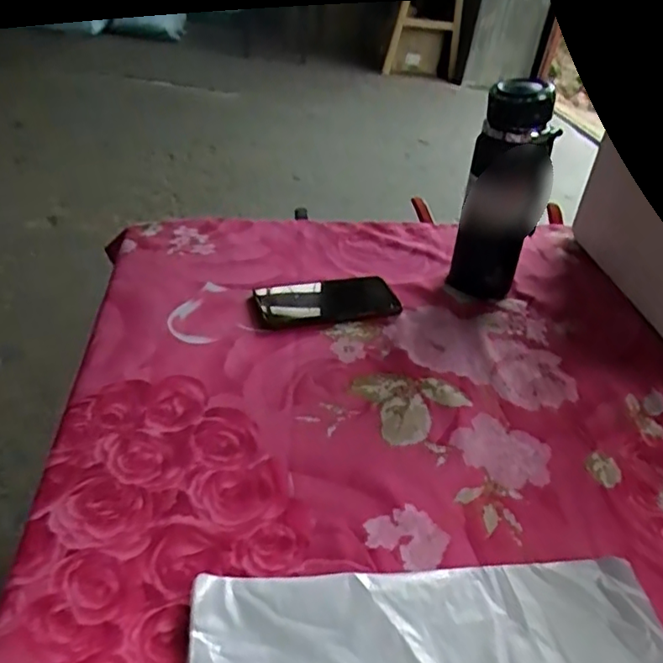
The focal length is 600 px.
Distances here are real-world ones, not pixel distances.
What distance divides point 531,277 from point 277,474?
17.66 inches

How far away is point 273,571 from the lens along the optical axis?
0.427 metres

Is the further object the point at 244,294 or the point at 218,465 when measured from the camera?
the point at 244,294

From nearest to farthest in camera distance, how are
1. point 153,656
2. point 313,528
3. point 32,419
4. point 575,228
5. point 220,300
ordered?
point 153,656 < point 313,528 < point 220,300 < point 575,228 < point 32,419

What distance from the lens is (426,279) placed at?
0.745 m

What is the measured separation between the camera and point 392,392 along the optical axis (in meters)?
0.582

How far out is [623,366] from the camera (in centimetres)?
62.9

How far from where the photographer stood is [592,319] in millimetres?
693

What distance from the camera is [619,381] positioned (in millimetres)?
614

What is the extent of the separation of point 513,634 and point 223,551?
204 mm

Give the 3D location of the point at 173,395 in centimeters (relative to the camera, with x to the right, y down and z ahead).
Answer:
(-14.4, 5.8, 55.2)

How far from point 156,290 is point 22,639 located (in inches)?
15.84

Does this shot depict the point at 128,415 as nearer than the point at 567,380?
Yes

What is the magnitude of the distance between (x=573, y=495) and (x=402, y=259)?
1.285 feet

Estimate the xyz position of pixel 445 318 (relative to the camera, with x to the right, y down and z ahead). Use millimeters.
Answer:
(130, -15, 690)

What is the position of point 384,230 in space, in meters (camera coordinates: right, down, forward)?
(0.074, -0.141, 0.847)

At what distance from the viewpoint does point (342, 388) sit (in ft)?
1.911

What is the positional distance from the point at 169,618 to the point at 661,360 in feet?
1.782

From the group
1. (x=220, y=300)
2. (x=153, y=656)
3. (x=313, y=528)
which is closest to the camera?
(x=153, y=656)

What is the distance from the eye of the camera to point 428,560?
1.451ft

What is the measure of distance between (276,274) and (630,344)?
1.336ft

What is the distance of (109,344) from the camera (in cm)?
60.5

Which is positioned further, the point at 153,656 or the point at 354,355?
the point at 354,355
